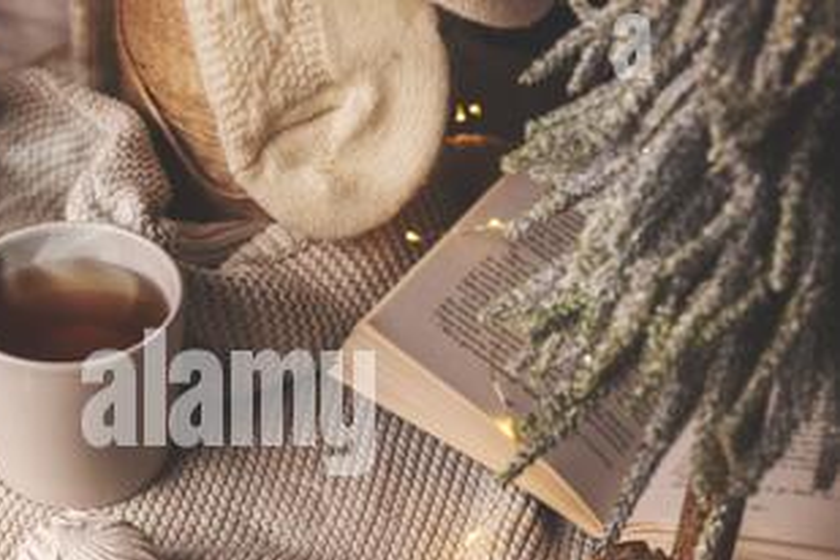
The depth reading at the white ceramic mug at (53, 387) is 936 millimetres.
